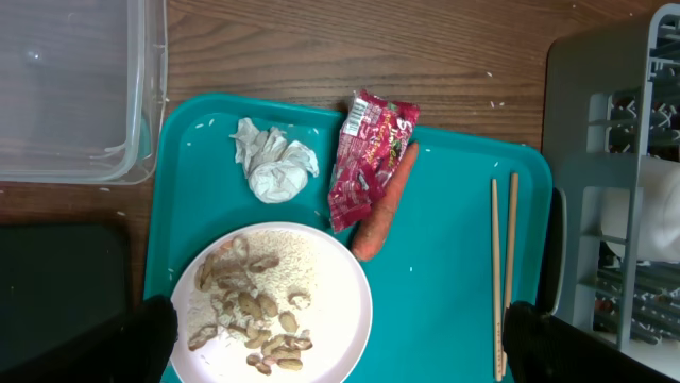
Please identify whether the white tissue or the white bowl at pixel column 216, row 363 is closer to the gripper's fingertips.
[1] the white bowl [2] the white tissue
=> 2
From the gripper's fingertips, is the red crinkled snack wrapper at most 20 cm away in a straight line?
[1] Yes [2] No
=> 2
